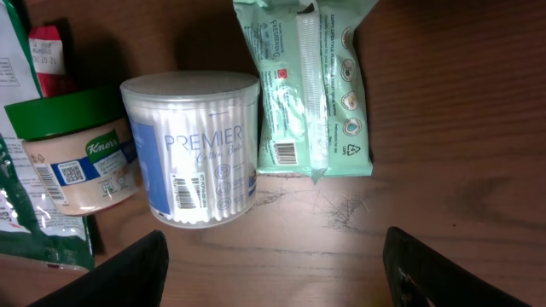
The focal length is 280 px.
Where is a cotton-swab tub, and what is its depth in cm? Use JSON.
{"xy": [192, 148], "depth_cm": 14.6}
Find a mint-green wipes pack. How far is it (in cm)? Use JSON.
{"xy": [311, 85], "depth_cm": 16.1}
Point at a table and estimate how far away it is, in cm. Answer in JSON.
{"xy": [452, 128], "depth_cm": 18.7}
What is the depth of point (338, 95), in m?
0.167
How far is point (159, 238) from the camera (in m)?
0.090
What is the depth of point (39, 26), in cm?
21.3
